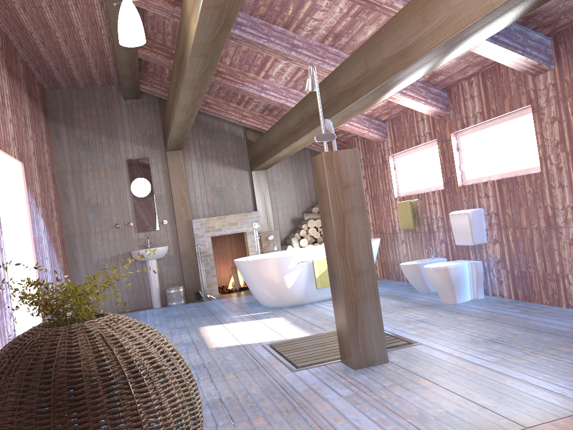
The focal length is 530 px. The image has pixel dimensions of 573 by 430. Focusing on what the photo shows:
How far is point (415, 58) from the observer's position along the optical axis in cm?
353

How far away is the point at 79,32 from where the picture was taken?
6.25 m

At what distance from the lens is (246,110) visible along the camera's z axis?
8308mm

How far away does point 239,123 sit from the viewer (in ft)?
27.6

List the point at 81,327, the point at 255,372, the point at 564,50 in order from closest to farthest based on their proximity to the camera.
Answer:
the point at 81,327 → the point at 255,372 → the point at 564,50

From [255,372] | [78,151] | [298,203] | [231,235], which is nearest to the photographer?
[255,372]

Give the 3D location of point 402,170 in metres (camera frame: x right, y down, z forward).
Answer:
(1.60, -0.61, 7.29)

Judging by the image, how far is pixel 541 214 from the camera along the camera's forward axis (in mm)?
4587

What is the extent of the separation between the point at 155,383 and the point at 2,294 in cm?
319

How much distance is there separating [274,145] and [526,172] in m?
3.45

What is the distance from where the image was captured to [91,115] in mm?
8372

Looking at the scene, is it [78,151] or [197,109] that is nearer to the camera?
[197,109]

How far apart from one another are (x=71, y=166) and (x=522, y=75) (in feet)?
21.5

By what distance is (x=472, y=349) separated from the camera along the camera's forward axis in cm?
364

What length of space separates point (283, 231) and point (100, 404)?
23.9 ft

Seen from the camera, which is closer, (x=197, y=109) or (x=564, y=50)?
(x=564, y=50)

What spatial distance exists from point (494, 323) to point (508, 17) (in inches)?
96.3

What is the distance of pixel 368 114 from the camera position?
7.09 metres

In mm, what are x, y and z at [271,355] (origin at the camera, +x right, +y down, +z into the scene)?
(-117, 1129, 4225)

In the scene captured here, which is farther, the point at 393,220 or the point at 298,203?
the point at 298,203

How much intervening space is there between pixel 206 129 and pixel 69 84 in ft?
7.27

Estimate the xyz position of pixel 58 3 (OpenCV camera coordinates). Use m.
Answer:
(-2.38, -2.20, 5.46)

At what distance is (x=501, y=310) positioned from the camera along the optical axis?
470cm
